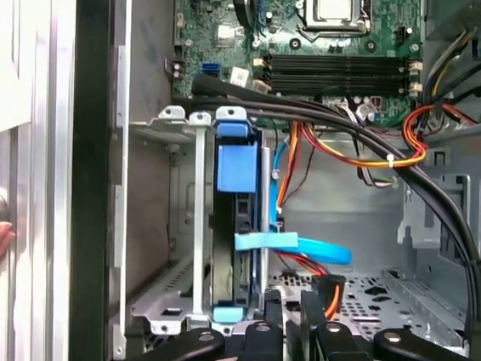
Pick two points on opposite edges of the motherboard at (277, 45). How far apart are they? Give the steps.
Real size ≈ 24.2 cm
Edges: (174, 45), (420, 45)
Size in the image = 420 - 174 = 246 px
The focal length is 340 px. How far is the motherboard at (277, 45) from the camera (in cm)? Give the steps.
Depth = focal length * real size / size in the image = 340 * 24.2 / 246 = 33.4 cm
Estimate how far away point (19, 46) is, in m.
0.351
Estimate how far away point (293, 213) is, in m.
0.349
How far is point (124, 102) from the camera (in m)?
0.182
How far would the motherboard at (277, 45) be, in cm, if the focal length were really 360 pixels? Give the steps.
Depth = focal length * real size / size in the image = 360 * 24.2 / 246 = 35.4 cm
